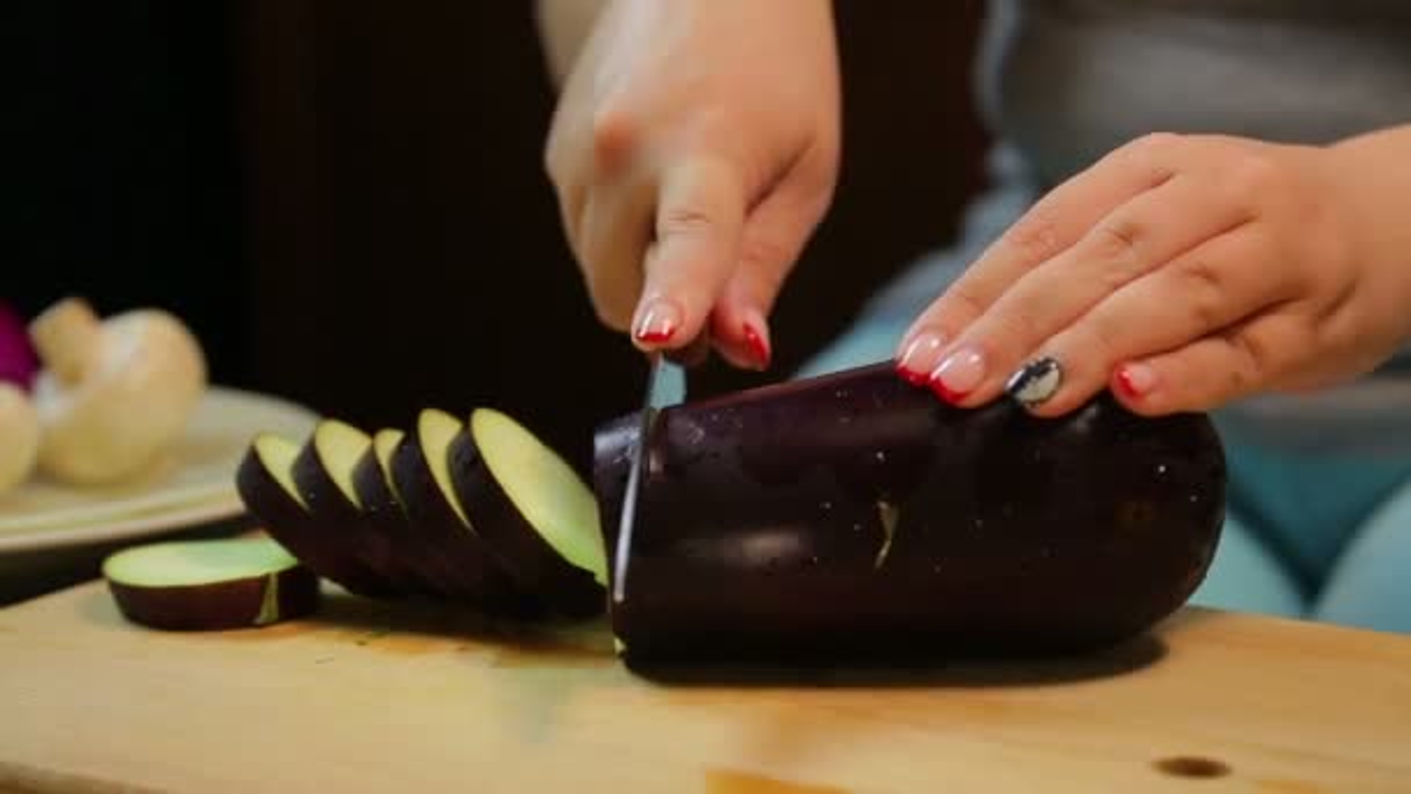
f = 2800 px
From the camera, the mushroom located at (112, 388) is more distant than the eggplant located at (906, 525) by 9.5 inches.
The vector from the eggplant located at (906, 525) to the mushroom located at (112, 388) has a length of 13.1 inches.
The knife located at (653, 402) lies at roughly 25.3 inches from the camera.
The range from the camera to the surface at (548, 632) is 26.7 inches.
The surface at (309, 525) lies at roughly 27.2 inches from the camera.
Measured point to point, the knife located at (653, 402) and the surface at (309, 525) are 4.0 inches apart.
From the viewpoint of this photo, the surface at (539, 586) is 26.2 inches away.
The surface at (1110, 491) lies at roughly 24.4 inches from the camera.
